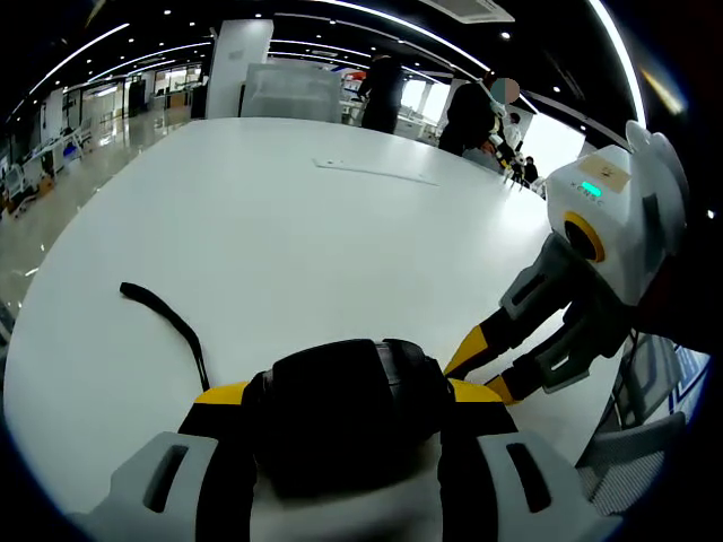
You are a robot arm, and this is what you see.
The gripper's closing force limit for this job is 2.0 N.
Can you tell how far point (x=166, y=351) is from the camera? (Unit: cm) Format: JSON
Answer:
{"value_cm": 12.6}
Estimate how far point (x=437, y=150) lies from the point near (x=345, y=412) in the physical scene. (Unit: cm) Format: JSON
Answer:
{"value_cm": 124.9}
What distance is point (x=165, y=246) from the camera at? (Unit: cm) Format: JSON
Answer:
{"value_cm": 19.6}
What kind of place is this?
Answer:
It looks like a large, open indoor office or workspace with a dark ceiling and bright strip lights.
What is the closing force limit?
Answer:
The closing force limit is 2.0 N.
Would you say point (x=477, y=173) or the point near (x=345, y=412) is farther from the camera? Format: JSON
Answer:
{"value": "point (x=477, y=173)"}
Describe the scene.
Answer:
A gripper with yellow-tipped fingers holds a dark object with a strap over a white table, and a second white and black gripper with yellow tips reaches in from the right. Several people are in the background of a large room with a shiny floor, chairs and bright strip lights.
